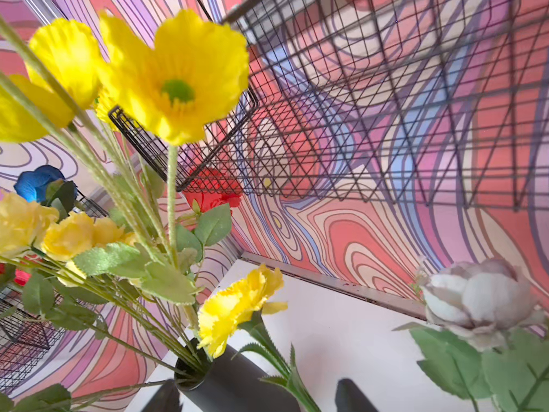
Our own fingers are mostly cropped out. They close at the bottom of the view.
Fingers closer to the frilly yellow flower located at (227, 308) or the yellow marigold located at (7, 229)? the frilly yellow flower
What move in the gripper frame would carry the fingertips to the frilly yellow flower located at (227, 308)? left 20 mm, down 28 mm, forward 75 mm
